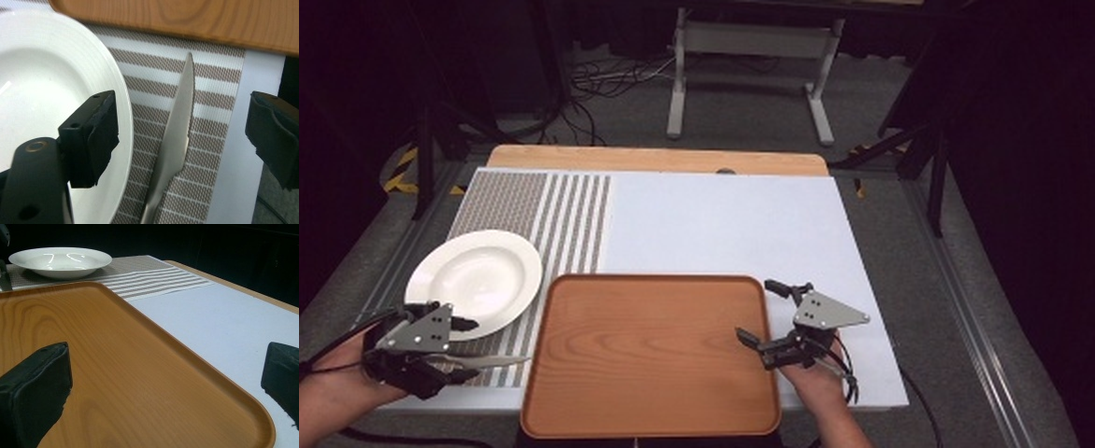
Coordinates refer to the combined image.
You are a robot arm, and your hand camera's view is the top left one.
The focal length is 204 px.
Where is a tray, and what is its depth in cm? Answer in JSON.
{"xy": [213, 19], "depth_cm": 17.3}
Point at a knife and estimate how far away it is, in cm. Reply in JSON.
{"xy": [175, 135], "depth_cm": 16.3}
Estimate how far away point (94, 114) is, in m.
0.079
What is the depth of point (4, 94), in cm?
18.4
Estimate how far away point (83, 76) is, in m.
0.159
